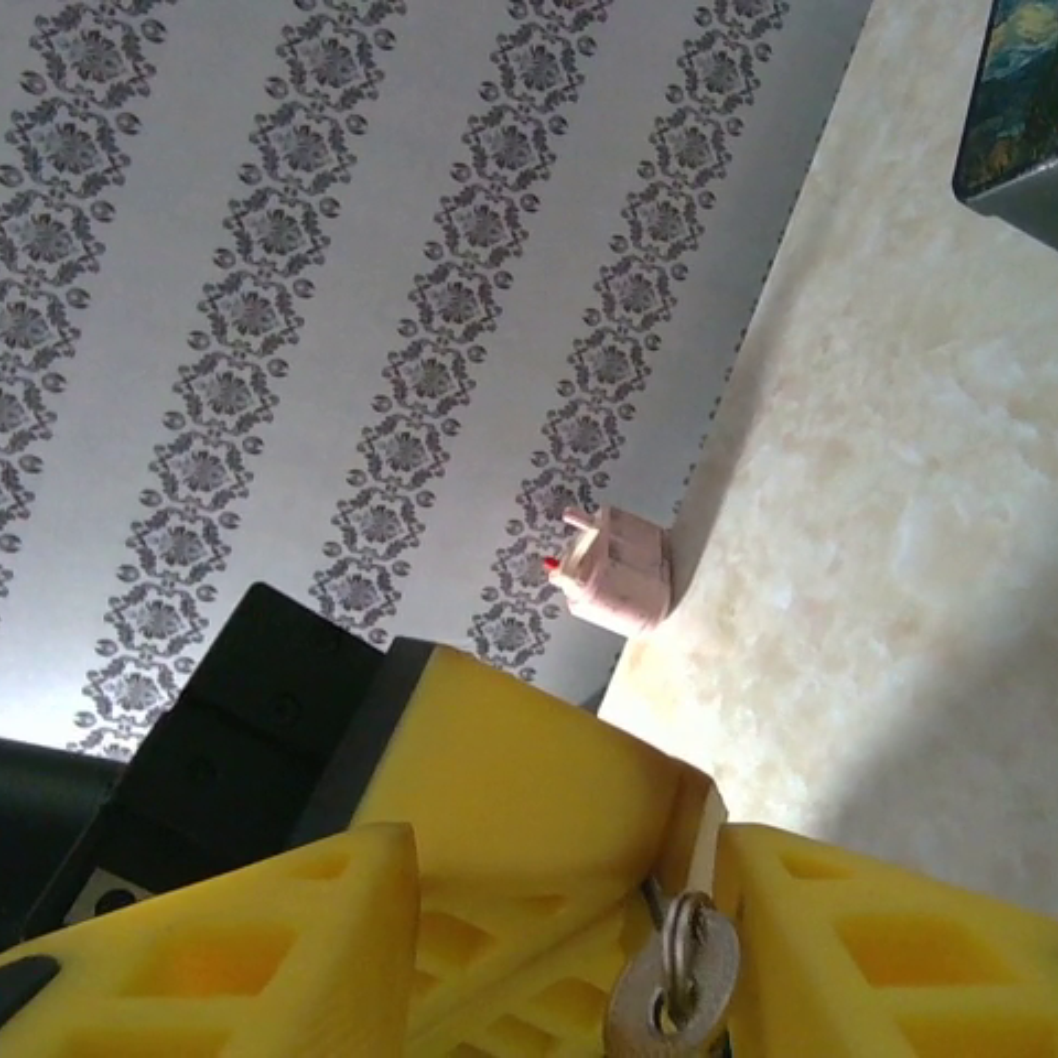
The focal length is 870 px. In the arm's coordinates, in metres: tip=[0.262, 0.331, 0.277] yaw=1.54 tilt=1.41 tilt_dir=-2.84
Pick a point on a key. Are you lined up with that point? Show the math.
Key: pixel (673, 1003)
Spot straight below the gripper: (568, 865)
Error right in the image ≈ 0.010 m
Error up in the image ≈ -0.016 m
Image right, in the arm's axes = (cos(yaw), sin(yaw)) = (cos(1.54), sin(1.54)) = (0.031, 1.000)
Image up, in the arm's axes = (-sin(yaw), cos(yaw)) = (-1.000, 0.031)
Move = error right * image right + error up * image up = 0.010 * (0.031, 1.000) + (-0.016) * (-1.000, 0.031) = (0.016, 0.010) m
Goal = tip + move = (0.262, 0.331) + (0.016, 0.010) = (0.278, 0.341) m
Length of the move = sqrt(0.016^2 + 0.010^2) = 0.019 m
Lined up (within 0.02 m)? 0.019 < 0.02, so yes
